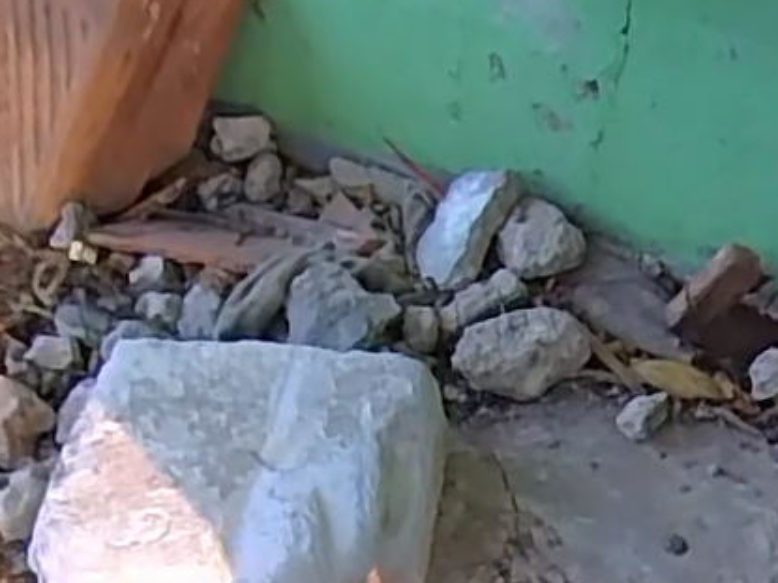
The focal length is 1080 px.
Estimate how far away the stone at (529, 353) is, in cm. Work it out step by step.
Opposite edges: (461, 376), (589, 332)
Real span ~ 10.4 cm
Span in the image = sqrt((589 - 461)**2 + (376 - 332)**2) = 135 px
Distance = focal length * real span / span in the image = 1080 * 10.4 / 135 = 83.2 cm
